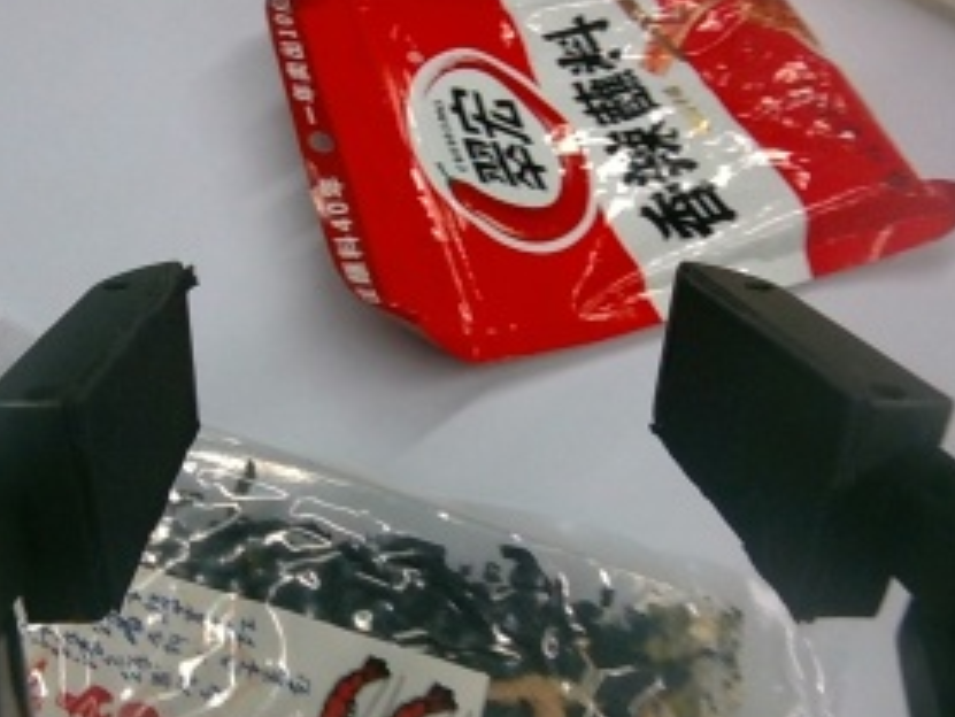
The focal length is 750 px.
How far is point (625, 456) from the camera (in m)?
0.217
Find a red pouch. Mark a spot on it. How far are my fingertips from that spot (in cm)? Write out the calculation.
Where the fingertips would meet: at (415, 316), depth ≈ 10.8 cm
Red pouch: at (563, 139), depth ≈ 26.6 cm
Ahead = object depth - fingertip depth = 26.6 - 10.8 = 15.8 cm
Right of the fingertips ≈ 6.0 cm
Down from the fingertips ≈ -7.0 cm
Straight-line distance = √(ahead² + right² + down²) = √(15.8² + 6.0² + (-7.0)²) = 18.3 cm
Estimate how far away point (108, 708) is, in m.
0.159
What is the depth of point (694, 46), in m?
0.284
